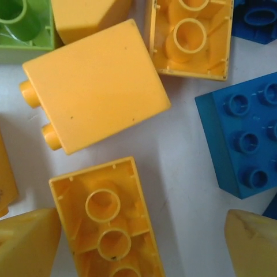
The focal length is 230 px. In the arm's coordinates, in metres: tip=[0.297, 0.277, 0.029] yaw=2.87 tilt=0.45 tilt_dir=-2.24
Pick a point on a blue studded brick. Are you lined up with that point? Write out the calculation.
Blue studded brick: at (251, 136)
Going straight down, the gripper lands at: (144, 219)
Error right in the picture ≈ 0.044 m
Error up in the picture ≈ 0.034 m
Picture right, in the arm's axes = (cos(yaw), sin(yaw)) = (cos(2.87), sin(2.87)) = (-0.963, 0.268)
Picture up, in the arm's axes = (-sin(yaw), cos(yaw)) = (-0.268, -0.963)
Move = error right * picture right + error up * picture up = 0.044 * (-0.963, 0.268) + 0.034 * (-0.268, -0.963) = (-0.051, -0.021) m
Target = tip + move = (0.297, 0.277) + (-0.051, -0.021) = (0.246, 0.256) m
Distance to move = sqrt((-0.051)^2 + (-0.021)^2) = 0.055 m
Lined up (within 0.02 m)? 0.055 >= 0.02, so no
